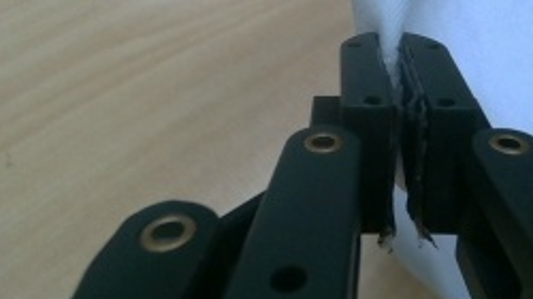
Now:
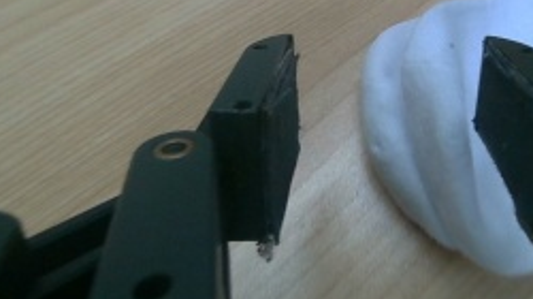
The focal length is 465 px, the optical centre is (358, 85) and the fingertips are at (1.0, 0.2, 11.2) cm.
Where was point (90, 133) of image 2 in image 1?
[129, 204]
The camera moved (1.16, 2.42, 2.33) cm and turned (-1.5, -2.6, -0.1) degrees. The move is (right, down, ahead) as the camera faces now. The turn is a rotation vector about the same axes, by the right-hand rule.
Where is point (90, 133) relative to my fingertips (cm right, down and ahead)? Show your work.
Match in image 1: (129, 204)
Lens distortion: small
With the camera's turn undone = (129, 204) rotated by (1.5, 2.6, 0.1) degrees = (156, 188)
Parallax in x = 156 - 90 = 66 px
Pixels from centre = 156 - 358 = -202 px
Depth = (focal length · move right - pixels from centre · move ahead) / parallax = (465 · 1.16 - (-202) · 2.33) / 66 = (539.4 - (-470.66)) / 66 = 1010.06 / 66 = 15.3 cm
Right of the camera = (x - centre x) · depth / focal length = (90 - 358) · 15.3 / 465 = -8.8 cm
Down from the camera = (y - centre y) · depth / focal length = (133 - 85) · 15.3 / 465 = 1.6 cm
From the fingertips = (right, down, depth) - fingertips = (-8.8, 1.6, 15.3) - (1.0, 0.2, 11.2) = (-9.8, 1.4, 4.1) cm
Between the fingers? no
